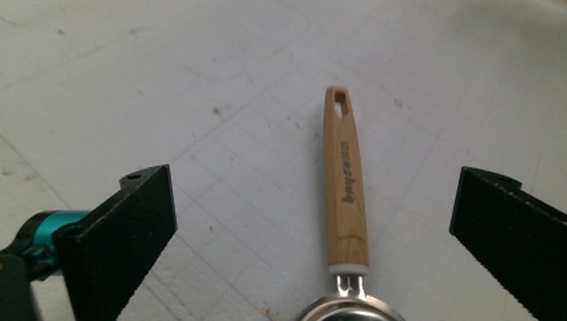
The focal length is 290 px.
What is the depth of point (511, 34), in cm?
34.6
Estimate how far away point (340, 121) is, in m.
0.188
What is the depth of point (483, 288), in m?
0.161
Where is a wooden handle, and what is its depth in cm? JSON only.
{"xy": [347, 256], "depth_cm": 14.4}
